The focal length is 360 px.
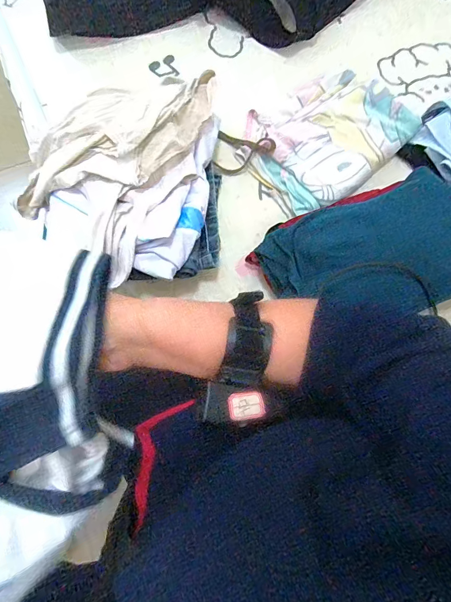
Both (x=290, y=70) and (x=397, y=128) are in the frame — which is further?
(x=290, y=70)

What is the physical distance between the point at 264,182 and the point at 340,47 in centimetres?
31.6

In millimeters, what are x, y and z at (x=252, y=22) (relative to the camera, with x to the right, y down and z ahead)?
(48, -496, 642)

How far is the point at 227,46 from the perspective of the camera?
647 millimetres

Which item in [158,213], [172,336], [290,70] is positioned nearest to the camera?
[172,336]

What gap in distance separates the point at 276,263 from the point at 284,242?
31mm

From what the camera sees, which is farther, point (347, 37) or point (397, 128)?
point (347, 37)

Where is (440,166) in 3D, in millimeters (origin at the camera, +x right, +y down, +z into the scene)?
(326, -204, 548)

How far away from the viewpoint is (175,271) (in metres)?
0.456

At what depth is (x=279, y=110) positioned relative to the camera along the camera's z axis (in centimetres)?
59.9

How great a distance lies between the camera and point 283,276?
489 millimetres

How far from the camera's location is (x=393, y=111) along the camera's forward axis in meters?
0.568

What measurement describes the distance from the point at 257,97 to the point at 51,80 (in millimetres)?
359

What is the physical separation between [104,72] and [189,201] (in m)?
0.347

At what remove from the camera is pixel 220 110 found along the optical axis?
625mm

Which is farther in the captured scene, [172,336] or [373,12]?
[373,12]

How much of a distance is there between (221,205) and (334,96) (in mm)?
256

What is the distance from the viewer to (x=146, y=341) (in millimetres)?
283

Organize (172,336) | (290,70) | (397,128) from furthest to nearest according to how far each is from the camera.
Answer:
(290,70), (397,128), (172,336)

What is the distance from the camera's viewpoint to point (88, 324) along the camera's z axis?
26.1 centimetres

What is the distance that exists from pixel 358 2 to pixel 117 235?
64.7 centimetres

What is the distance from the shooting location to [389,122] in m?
0.567

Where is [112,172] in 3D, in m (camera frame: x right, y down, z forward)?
(-0.140, -0.159, 0.447)
